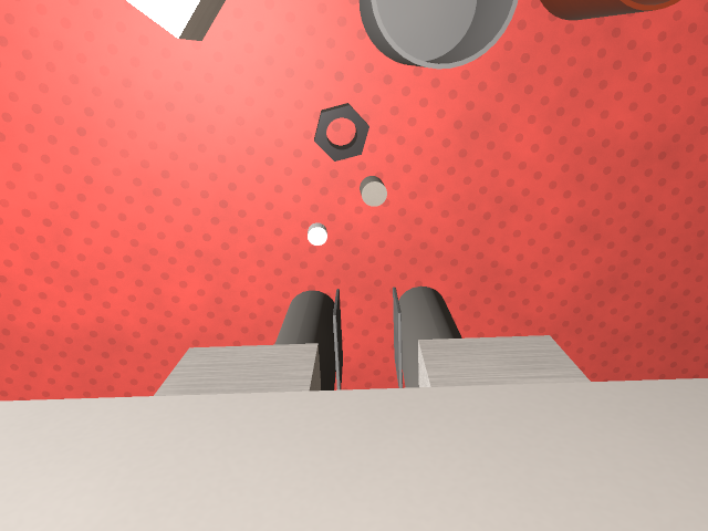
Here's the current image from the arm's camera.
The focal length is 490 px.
the depth at the cylinder at pixel column 373, row 190?
=> 40.1 cm
How far away does the nut at pixel column 353, row 144 sit from the point where this was shot?
=> 38.6 cm
Let me know the depth of the spot at column 361, row 124.
=> 38.0 cm
Report the depth value at the cap at pixel column 316, row 233.
=> 42.2 cm
checking depth order, the spot at column 77, row 238 or the spot at column 604, row 3 nearer the camera?
=> the spot at column 604, row 3
distance from the cylinder at pixel column 373, row 190 to the cap at pixel column 316, row 233?
=> 6.2 cm
What depth does the camera see the spot at column 38, row 198 at?
=> 40.5 cm
